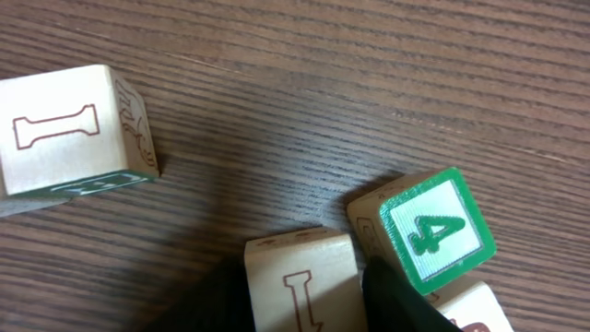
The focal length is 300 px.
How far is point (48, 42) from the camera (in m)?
0.111
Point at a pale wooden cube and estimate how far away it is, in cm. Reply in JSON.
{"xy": [304, 282], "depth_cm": 8.2}
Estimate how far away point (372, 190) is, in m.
0.119
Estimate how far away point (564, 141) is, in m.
0.133
